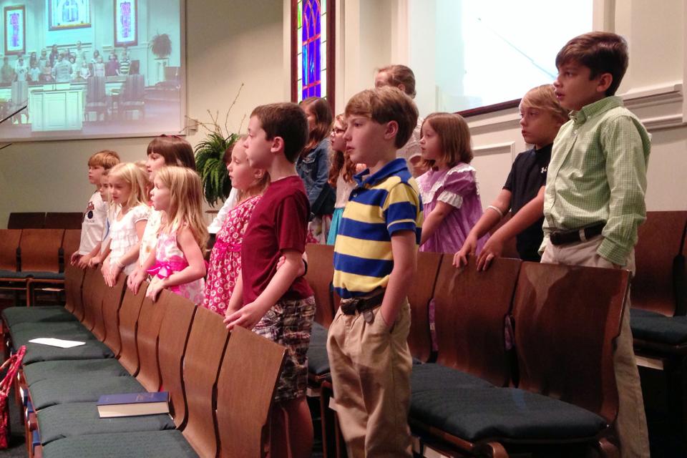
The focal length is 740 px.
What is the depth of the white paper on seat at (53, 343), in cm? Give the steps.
Opposite edges: (31, 339), (83, 345)
True size ≈ 27.6 cm
Apparent size = √((83 − 31)² + (345 − 339)²) = 52 px
Depth = focal length × true size ÷ apparent size = 740 × 27.6 ÷ 52 = 392.8 cm
